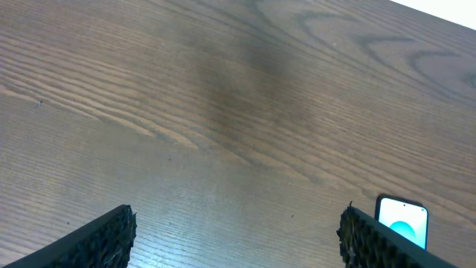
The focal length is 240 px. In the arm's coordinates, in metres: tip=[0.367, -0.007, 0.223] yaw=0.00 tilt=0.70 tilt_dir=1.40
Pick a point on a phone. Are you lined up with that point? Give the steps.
Phone: pixel (400, 213)
Going straight down, the gripper lands at: (211, 199)
Offset right in the image ≈ 0.266 m
Offset up in the image ≈ -0.016 m
Image right, in the arm's axes = (cos(yaw), sin(yaw)) = (cos(0.00), sin(0.00)) = (1.000, 0.000)
Image up, in the arm's axes = (-sin(yaw), cos(yaw)) = (0.000, 1.000)
Move = offset right * image right + offset up * image up = 0.266 * (1.000, 0.000) + (-0.016) * (0.000, 1.000) = (0.266, -0.016) m
New position = tip + move = (0.367, -0.007) + (0.266, -0.016) = (0.633, -0.023) m
Length of the move = sqrt(0.266^2 + (-0.016)^2) = 0.266 m
Lined up (within 0.02 m)? 0.266 >= 0.02, so no
